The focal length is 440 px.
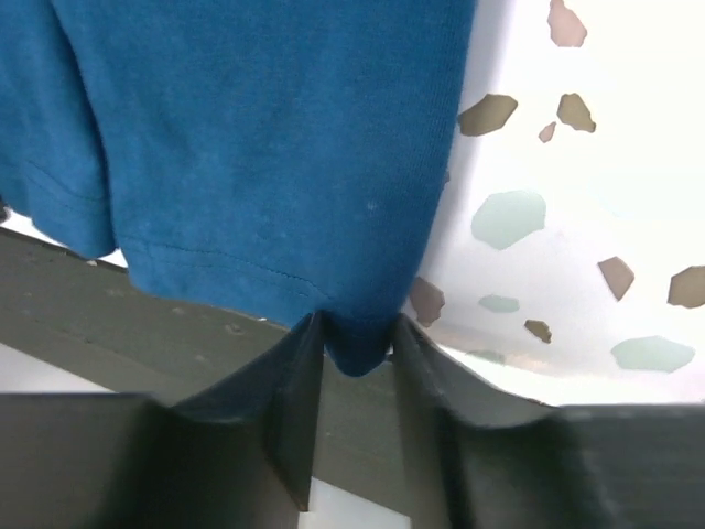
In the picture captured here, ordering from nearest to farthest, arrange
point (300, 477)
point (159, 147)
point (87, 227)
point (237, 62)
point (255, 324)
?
1. point (300, 477)
2. point (237, 62)
3. point (159, 147)
4. point (87, 227)
5. point (255, 324)

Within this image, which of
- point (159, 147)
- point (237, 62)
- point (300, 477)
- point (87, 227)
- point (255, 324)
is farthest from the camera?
point (255, 324)

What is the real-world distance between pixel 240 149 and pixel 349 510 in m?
0.213

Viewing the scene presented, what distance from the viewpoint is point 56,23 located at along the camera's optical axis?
0.115 m

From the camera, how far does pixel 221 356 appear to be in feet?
0.662

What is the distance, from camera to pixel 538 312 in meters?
0.127

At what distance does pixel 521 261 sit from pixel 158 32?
4.40 inches

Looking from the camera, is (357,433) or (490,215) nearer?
(490,215)

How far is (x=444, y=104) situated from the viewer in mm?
97

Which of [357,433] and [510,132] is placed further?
[357,433]

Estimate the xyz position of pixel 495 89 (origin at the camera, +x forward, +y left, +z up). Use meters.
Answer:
(0.096, -0.030, 0.041)

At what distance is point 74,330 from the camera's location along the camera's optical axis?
244 mm

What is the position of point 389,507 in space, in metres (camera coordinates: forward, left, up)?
(0.225, -0.015, -0.123)

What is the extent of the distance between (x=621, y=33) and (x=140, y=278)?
0.545 ft

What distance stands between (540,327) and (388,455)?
103 mm

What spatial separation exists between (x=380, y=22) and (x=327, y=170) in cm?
3.8

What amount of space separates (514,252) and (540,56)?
49 mm

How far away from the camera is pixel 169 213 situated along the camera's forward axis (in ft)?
0.475

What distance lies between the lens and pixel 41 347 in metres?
0.276

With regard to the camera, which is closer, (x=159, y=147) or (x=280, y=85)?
(x=280, y=85)

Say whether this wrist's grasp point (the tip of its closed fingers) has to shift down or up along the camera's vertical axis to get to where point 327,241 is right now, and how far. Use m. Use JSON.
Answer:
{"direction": "up", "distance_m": 0.027}

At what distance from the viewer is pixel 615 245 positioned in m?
0.107

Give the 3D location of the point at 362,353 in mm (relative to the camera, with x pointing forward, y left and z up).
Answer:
(148, -1, -28)

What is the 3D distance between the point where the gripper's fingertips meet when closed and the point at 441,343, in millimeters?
30

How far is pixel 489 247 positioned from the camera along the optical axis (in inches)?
4.74

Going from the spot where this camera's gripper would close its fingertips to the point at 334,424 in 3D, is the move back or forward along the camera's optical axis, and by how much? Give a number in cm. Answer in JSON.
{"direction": "forward", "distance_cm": 4.9}

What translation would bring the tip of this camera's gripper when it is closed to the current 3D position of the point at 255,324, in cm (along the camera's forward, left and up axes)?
(3.0, 4.3, -0.4)
